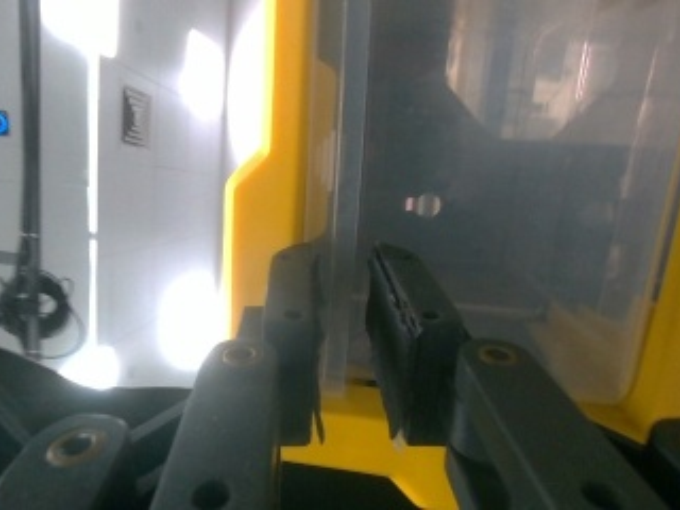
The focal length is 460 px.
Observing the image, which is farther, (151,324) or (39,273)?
(151,324)

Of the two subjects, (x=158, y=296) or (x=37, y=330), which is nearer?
(x=37, y=330)

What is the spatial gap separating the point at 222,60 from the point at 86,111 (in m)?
1.90

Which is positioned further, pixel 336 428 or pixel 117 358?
pixel 117 358

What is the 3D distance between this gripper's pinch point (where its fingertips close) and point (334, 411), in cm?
3.3

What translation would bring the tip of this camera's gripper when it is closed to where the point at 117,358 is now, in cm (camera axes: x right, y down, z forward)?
(-136.6, 62.8, 259.8)

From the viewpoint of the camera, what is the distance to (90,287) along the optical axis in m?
2.44

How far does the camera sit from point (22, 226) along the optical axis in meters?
1.37

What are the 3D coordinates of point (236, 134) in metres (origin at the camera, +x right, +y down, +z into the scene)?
(-0.921, -1.063, 4.019)

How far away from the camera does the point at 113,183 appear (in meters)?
2.62

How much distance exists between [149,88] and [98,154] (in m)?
0.72

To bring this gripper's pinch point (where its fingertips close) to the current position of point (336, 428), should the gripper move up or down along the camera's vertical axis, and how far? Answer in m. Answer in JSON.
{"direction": "down", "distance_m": 0.027}

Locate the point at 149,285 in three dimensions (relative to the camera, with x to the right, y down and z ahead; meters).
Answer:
(-1.293, 0.210, 3.018)

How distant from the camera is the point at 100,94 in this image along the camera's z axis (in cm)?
248.0

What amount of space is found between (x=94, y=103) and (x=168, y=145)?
789 millimetres

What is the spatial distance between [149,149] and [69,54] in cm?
81.5

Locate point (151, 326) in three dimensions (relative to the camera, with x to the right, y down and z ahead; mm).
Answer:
(-1295, 490, 3056)

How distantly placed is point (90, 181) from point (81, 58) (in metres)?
0.65

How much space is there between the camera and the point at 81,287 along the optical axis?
2.38 metres

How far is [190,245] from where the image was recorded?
3.53m

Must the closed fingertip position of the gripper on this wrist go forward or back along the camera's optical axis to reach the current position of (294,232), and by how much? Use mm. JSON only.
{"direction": "back", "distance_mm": 26}

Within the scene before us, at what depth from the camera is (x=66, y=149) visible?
2240 mm

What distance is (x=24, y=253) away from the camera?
138.0 cm

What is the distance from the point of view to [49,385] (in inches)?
49.13

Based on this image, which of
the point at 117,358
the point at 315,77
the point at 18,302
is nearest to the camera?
the point at 315,77

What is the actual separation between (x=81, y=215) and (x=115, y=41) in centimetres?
107.1

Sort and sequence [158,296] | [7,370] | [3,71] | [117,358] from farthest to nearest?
[158,296]
[117,358]
[3,71]
[7,370]
